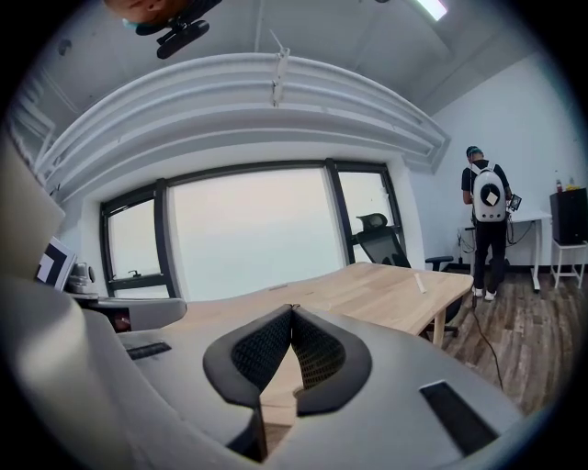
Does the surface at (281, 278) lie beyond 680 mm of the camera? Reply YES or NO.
YES.
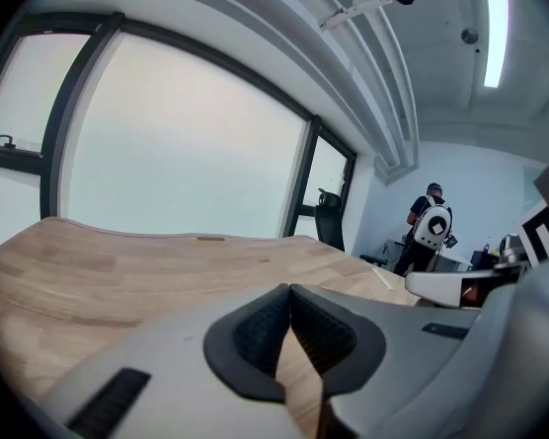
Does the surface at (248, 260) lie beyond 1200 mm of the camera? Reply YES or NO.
NO.
